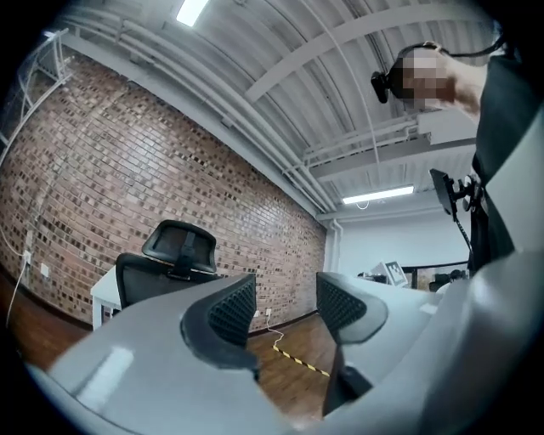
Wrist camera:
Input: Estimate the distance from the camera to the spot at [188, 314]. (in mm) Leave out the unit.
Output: 42
